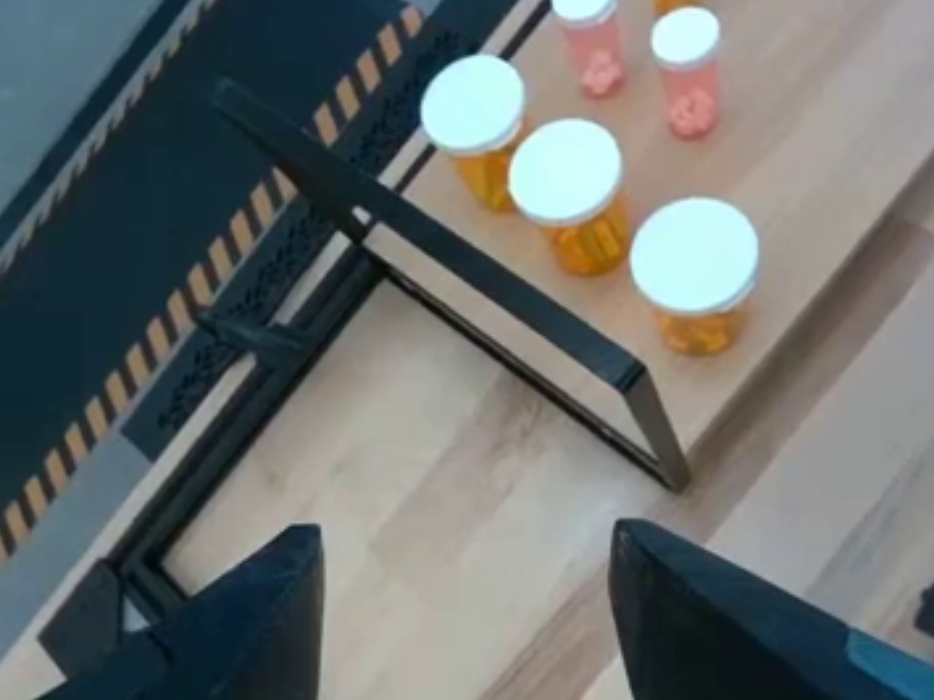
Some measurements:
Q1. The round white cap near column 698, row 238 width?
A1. Somewhere near 4.3 cm.

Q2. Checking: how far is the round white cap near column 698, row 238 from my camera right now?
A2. I'd say 31.4 cm.

